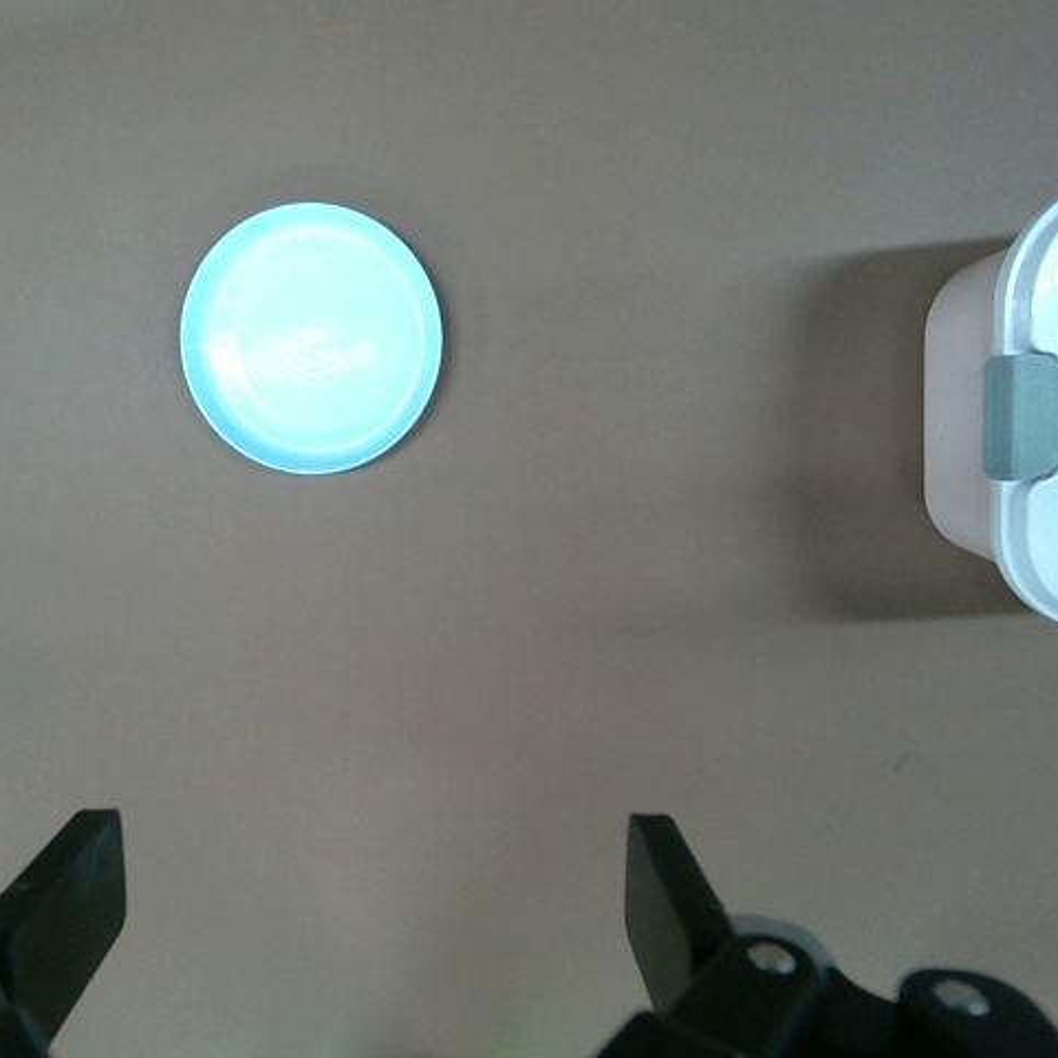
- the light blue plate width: 18 cm
